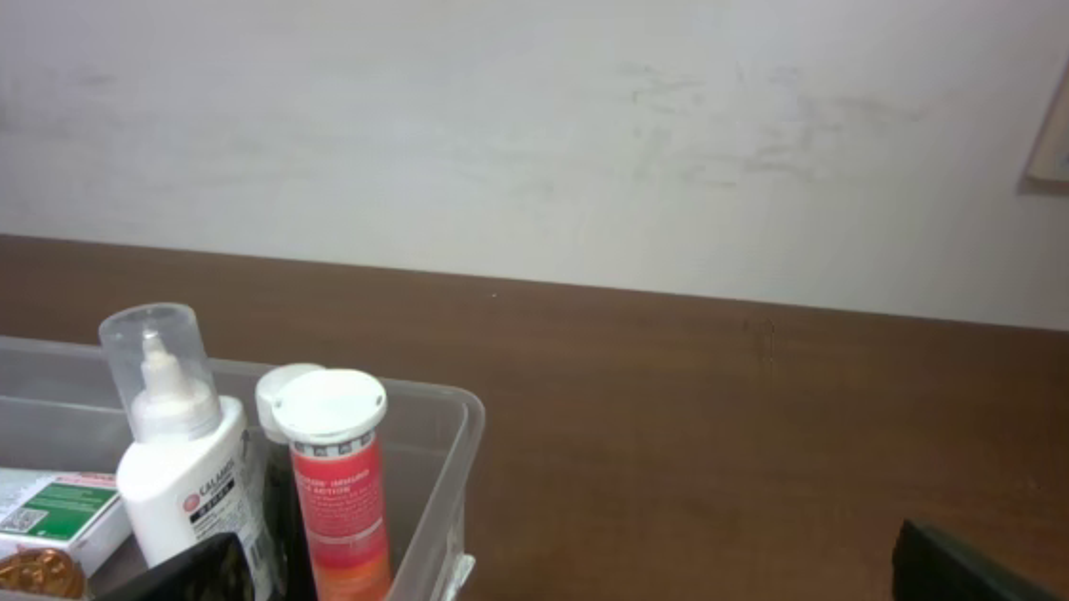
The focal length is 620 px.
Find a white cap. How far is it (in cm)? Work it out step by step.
Position in the image: (331, 406)
Edge pixels: (274, 407), (385, 407)
Size in pixels = 385 - 274 = 111 px
True size ≈ 3.3 cm
Depth = focal length * true size / size in pixels = 620 * 3.3 / 111 = 18.4 cm
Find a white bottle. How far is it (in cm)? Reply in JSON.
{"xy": [183, 478], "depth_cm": 22.5}
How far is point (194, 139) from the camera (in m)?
0.624
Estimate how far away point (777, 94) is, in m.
0.529
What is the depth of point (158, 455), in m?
0.227
